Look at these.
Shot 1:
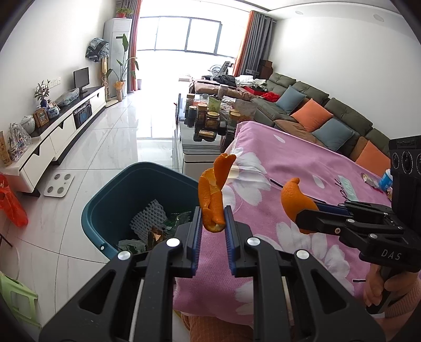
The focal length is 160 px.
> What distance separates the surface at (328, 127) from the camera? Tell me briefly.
Approximately 137.7 cm.
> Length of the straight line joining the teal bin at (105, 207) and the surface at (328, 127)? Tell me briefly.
~191.0 cm
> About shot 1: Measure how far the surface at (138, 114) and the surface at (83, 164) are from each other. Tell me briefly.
I get 124.3 cm.
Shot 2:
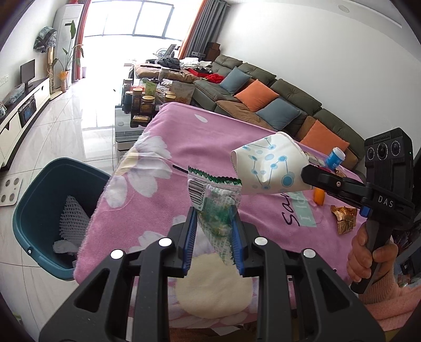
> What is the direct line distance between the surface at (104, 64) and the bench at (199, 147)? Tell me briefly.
Roughly 467.8 cm.
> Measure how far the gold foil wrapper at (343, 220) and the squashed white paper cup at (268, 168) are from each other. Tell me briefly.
My estimate is 26.2 cm.
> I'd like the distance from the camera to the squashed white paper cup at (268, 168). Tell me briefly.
Roughly 16.8 cm.
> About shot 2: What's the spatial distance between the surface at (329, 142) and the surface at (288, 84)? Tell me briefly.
About 95.9 cm, straight-line.
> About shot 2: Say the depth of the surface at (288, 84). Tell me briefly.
Estimated at 164.8 cm.
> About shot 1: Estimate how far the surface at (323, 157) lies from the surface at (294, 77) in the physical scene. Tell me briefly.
277.8 cm or so.
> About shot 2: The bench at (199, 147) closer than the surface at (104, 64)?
yes
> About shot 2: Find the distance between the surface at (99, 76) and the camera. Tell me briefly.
Around 239.9 cm.
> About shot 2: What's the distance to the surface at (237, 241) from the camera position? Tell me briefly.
Roughly 8.7 cm.
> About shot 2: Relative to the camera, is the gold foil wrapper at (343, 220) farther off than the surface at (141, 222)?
yes
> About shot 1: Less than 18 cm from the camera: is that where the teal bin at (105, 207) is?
no
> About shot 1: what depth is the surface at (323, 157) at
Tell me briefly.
Somewhere near 37.6 cm.
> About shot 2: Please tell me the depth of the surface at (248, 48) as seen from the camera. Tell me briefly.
220.8 cm.
